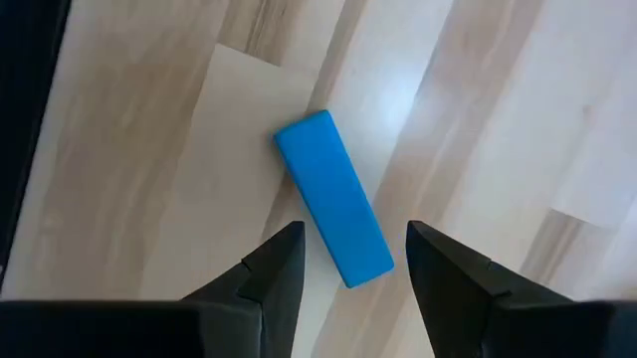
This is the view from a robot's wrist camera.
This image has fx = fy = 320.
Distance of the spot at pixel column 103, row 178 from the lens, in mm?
131

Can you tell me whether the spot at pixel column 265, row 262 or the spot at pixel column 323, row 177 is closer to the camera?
spot at pixel column 265, row 262

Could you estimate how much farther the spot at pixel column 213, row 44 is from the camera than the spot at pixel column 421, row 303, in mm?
35

